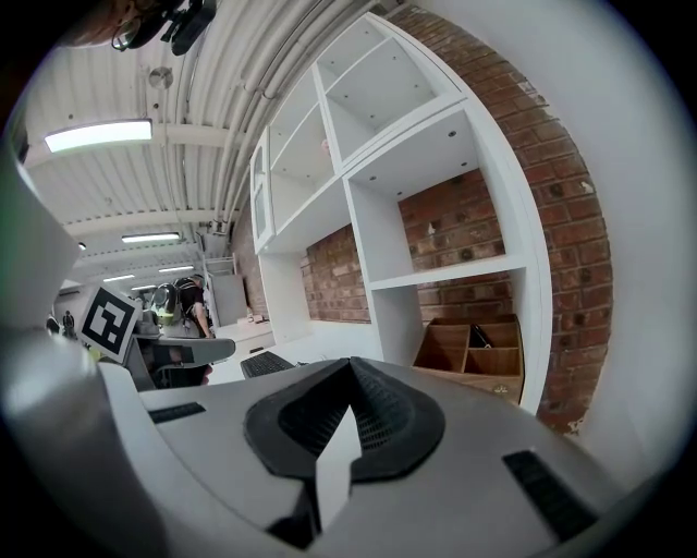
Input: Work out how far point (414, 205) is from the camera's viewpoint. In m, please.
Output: The z-distance from the camera to point (414, 205) is 0.535 m.
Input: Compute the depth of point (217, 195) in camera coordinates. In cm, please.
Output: Seen from the camera, point (217, 195) lies at a depth of 207.6 cm.
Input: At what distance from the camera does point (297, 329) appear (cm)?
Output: Measured from the camera, point (297, 329) is 93.1 cm away.
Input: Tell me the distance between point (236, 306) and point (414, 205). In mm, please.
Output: The distance from point (236, 306) to point (414, 205) is 3006 mm.
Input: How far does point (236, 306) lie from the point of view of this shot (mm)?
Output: From the viewpoint of this photo, point (236, 306) is 2480 mm away.
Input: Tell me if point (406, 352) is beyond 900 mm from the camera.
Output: no
